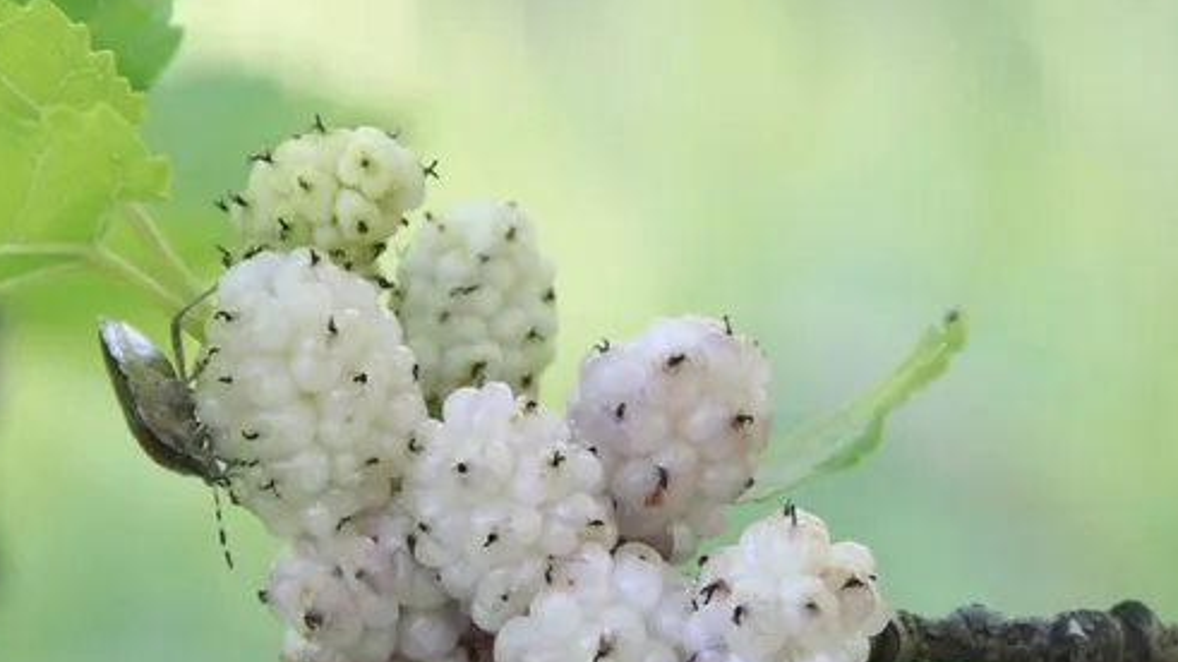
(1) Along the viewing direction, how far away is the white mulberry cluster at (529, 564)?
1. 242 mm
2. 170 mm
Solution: 1
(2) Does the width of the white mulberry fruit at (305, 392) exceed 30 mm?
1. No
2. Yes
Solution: 1
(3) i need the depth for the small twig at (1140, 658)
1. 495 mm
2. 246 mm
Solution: 2
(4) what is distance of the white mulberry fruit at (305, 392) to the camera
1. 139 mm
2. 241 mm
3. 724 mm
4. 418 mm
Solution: 2
